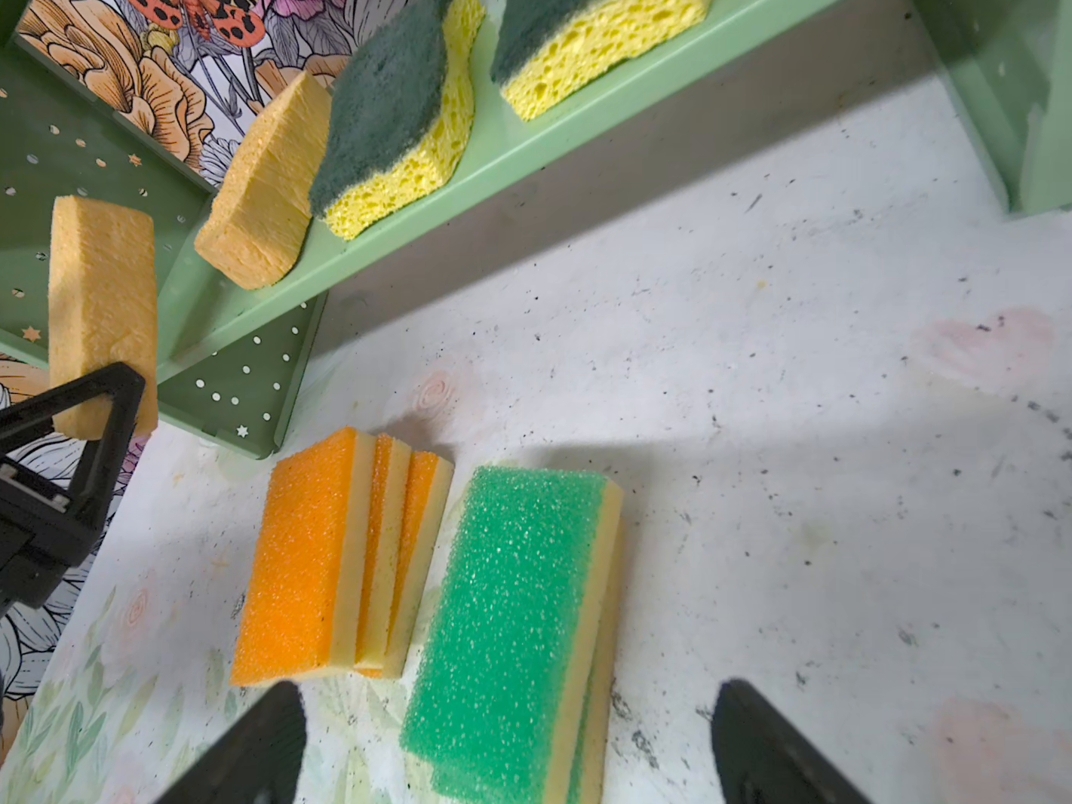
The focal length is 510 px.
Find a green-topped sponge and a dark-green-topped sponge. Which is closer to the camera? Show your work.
Green-topped sponge: at (403, 102), depth ~ 19.0 cm
Dark-green-topped sponge: at (600, 1), depth ~ 14.0 cm
Depths: 14.0 < 19.0
Closer to the camera: dark-green-topped sponge
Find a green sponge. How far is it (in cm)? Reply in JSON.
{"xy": [494, 715], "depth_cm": 18.5}
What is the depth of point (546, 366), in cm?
30.3
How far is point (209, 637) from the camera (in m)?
0.40
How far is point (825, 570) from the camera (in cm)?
18.1
